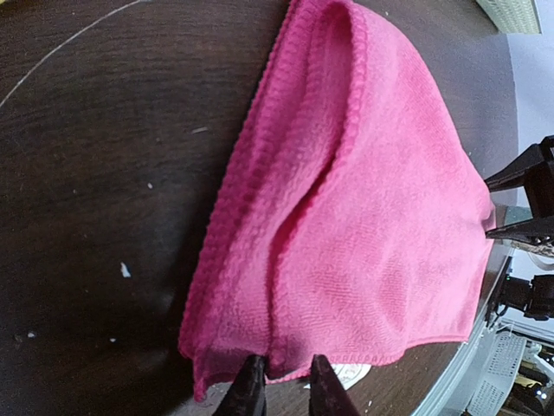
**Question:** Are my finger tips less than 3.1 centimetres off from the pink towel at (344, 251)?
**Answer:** No.

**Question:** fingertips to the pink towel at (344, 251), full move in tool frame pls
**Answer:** Right 2.1 centimetres / up 3.1 centimetres / forward 2.9 centimetres.

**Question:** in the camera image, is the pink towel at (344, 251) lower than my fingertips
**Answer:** No.

